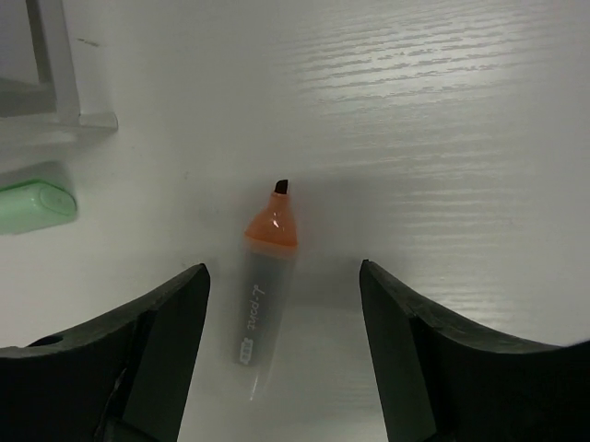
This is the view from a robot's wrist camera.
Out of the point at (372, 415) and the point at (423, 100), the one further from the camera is the point at (372, 415).
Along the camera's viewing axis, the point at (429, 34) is 14 cm out.
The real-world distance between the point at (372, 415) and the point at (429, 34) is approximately 17 cm.
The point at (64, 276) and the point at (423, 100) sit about 19 cm from each other.
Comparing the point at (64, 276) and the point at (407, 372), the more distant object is the point at (64, 276).
